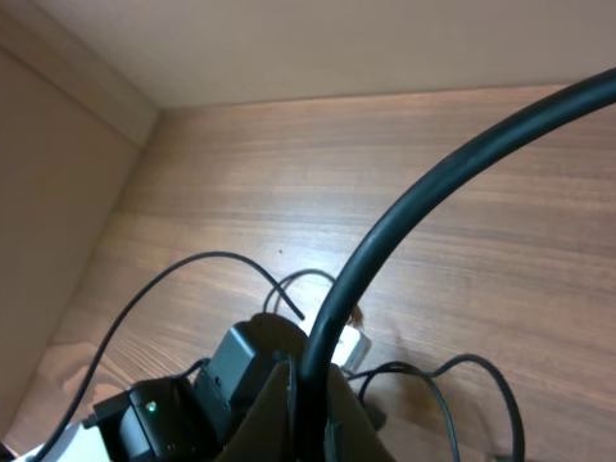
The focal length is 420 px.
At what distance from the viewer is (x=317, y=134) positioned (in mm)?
723

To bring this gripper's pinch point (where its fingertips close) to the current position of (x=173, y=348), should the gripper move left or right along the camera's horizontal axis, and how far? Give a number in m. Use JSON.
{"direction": "left", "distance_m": 0.223}

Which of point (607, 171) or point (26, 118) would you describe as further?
point (26, 118)

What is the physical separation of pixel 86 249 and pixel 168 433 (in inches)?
29.21

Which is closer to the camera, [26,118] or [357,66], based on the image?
[357,66]

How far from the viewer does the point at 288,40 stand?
0.65 m

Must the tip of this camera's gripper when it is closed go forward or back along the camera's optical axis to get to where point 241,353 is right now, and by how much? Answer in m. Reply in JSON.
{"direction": "forward", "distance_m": 0.221}

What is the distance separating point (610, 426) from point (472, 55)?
45.5 cm

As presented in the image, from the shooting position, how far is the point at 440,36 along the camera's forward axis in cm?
54.0

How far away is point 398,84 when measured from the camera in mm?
654

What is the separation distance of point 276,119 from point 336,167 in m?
0.19

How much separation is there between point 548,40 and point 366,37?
0.23 metres

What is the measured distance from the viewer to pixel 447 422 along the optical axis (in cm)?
45.0

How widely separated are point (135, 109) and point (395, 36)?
0.65 meters

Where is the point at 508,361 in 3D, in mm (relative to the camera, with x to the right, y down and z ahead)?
(217, 141, 447)

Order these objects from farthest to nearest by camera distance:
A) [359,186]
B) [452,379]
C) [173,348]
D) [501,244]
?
[173,348], [359,186], [501,244], [452,379]

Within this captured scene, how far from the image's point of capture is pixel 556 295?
0.45 meters

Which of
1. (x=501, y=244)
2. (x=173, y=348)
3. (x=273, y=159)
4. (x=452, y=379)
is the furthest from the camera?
(x=273, y=159)

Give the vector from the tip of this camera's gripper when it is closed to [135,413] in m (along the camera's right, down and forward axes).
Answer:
(-0.124, 0.097, 0.204)

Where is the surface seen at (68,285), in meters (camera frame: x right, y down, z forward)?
(-0.515, 0.117, 0.891)

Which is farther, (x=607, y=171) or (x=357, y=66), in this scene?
(x=357, y=66)

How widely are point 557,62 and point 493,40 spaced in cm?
8.5

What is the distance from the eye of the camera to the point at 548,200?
0.49 m

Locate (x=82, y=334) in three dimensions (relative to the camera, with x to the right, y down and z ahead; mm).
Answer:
(-448, 205, 825)

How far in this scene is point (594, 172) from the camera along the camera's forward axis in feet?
1.57

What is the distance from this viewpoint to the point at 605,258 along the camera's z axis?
44.0 centimetres

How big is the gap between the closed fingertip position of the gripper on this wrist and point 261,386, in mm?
244
